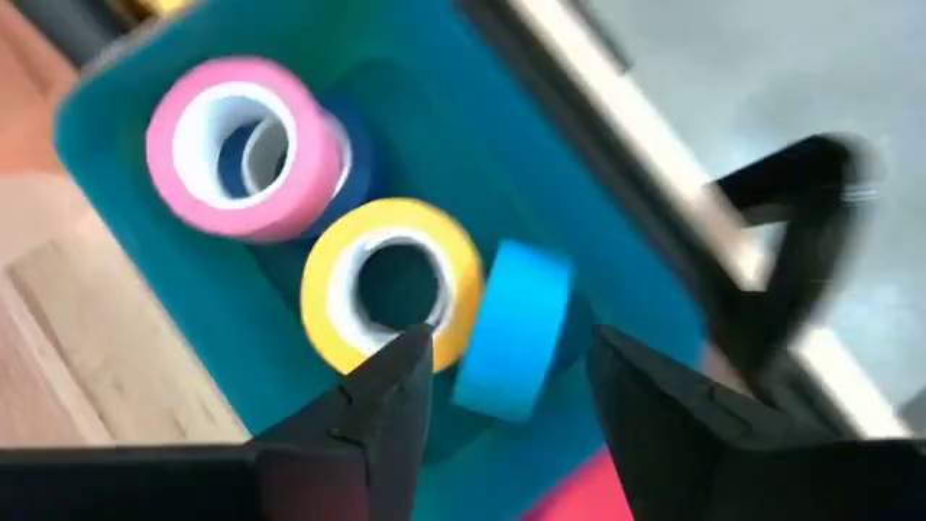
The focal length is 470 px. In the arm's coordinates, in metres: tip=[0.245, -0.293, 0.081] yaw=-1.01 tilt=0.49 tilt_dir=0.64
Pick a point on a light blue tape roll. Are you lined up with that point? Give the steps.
Light blue tape roll: at (510, 348)
Where the gripper would land: (509, 336)
Gap right in the image ≈ 0.000 m
Gap up in the image ≈ -0.004 m
Image right, in the arm's axes = (cos(yaw), sin(yaw)) = (cos(-1.01), sin(-1.01)) = (0.532, -0.847)
Image up, in the arm's axes = (-sin(yaw), cos(yaw)) = (0.847, 0.532)
Move = gap right × image right + gap up × image up = 0.000 × (0.532, -0.847) + (-0.004) × (0.847, 0.532) = (-0.003, -0.002) m
Target = tip + move = (0.245, -0.293) + (-0.003, -0.002) = (0.242, -0.295) m
Distance to move = √((-0.003)² + (-0.002)²) = 0.004 m
Lined up (within 0.02 m)? 0.004 < 0.02, so yes
